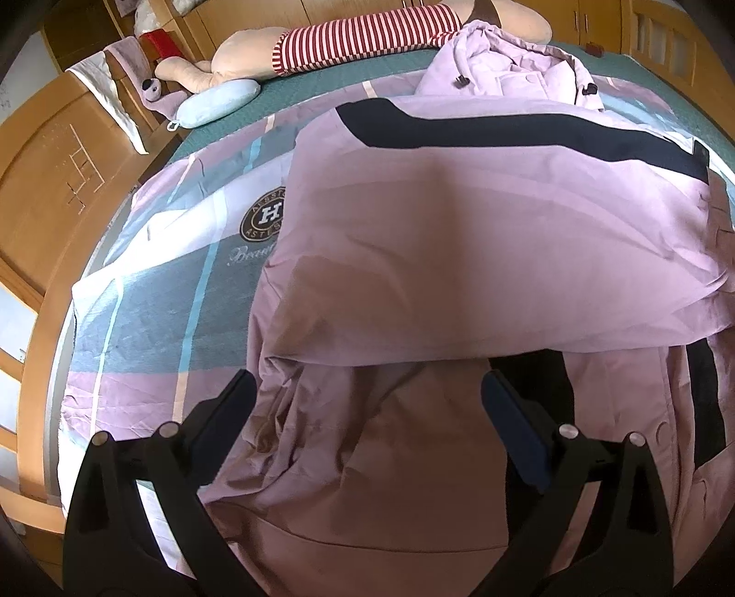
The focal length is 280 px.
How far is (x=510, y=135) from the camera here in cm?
12.7

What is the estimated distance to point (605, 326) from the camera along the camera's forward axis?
97mm

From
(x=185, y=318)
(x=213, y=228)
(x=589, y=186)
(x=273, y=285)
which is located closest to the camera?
(x=589, y=186)

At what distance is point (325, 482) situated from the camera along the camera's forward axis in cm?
10.5

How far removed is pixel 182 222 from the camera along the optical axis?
0.294 metres

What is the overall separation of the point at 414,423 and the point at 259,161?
378 millimetres

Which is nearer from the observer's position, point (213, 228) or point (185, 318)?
point (185, 318)

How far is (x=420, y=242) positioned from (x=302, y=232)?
0.237ft

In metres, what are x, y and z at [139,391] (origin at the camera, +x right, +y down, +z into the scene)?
(-0.232, 0.100, 0.205)

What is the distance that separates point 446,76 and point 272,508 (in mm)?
411

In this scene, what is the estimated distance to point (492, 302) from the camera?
11.0 cm

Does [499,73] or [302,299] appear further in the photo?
[499,73]

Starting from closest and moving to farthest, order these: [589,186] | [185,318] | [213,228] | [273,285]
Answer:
[589,186] < [273,285] < [185,318] < [213,228]

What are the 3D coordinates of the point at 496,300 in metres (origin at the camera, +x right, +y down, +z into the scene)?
(0.054, 0.003, 0.110)

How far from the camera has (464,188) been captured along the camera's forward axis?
4.84 inches

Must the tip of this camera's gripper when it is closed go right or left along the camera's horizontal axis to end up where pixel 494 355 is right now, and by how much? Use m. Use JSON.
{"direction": "right", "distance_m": 0.058}

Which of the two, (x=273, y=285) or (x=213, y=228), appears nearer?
(x=273, y=285)

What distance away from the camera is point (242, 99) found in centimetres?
57.3

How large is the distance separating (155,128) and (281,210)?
2.243ft

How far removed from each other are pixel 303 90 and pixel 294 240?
58.3 cm

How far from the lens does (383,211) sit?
13.5 centimetres

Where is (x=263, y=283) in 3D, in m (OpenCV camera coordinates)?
(-0.064, -0.006, 0.168)

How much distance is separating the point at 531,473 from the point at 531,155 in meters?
0.143

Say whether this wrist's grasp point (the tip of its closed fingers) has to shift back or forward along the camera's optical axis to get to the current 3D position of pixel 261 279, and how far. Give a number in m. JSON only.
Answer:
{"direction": "forward", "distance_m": 0.040}

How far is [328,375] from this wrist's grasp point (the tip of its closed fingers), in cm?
1.9

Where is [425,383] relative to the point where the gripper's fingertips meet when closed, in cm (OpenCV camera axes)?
(2.8, 1.0, 0.1)

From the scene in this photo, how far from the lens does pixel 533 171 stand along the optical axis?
0.114 m
